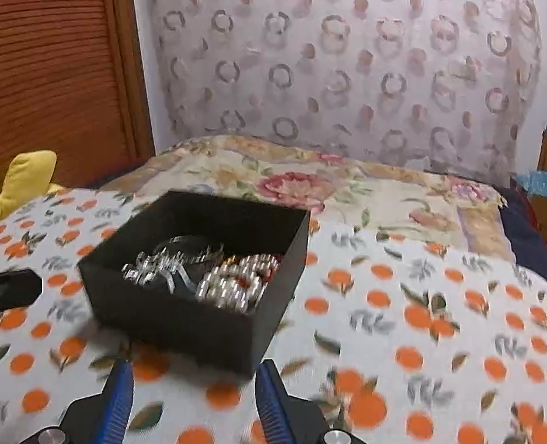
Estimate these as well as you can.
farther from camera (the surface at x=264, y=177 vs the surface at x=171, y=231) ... The surface at x=264, y=177.
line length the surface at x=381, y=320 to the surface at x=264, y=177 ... 104.0 cm.
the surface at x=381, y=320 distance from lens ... 25.7 cm.
